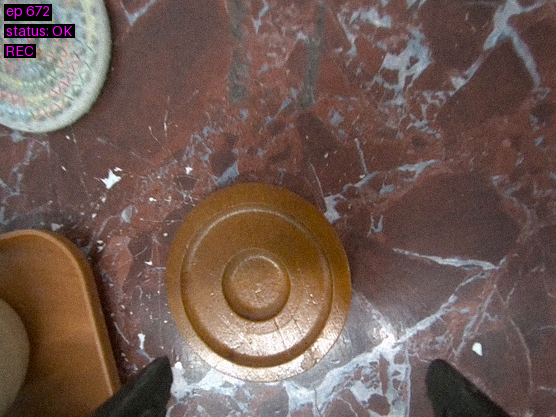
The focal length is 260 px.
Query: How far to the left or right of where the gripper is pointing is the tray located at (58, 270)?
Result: 6.0 inches to the left
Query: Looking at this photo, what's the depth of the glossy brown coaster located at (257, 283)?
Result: 6.2 inches
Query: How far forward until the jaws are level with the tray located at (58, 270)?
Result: 3.0 inches
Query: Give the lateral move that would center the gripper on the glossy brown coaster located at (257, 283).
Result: 0.8 inches to the left
